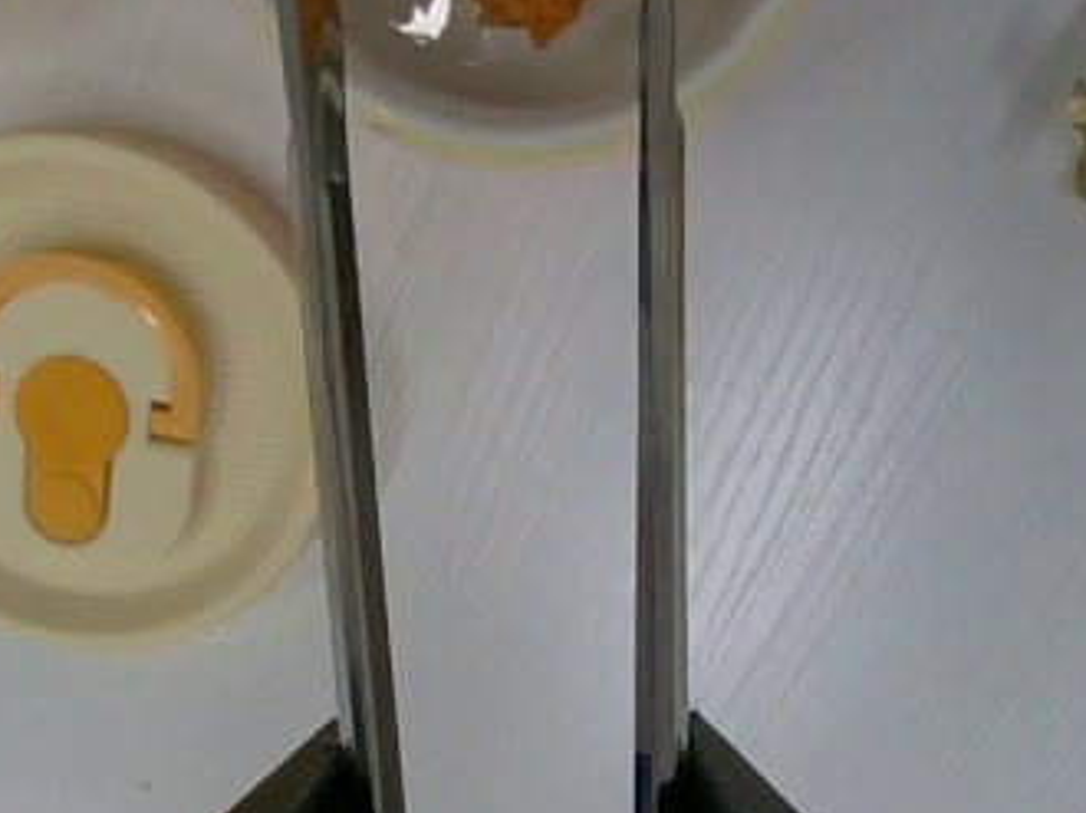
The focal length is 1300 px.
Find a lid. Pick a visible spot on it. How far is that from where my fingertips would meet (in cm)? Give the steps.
Where the fingertips would meet: pixel (514, 726), depth ≈ 14.9 cm
Lid: pixel (54, 343), depth ≈ 27.6 cm
Forward = object depth - fingertip depth = 27.6 - 14.9 = 12.7 cm
Right of the fingertips ≈ -10.2 cm
Down from the fingertips ≈ -6.4 cm
Straight-line distance = √(forward² + right² + down²) = √(12.7² + (-10.2)² + (-6.4)²) = 17.5 cm
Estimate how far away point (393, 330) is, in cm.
29.0
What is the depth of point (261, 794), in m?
0.111
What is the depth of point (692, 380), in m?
0.293
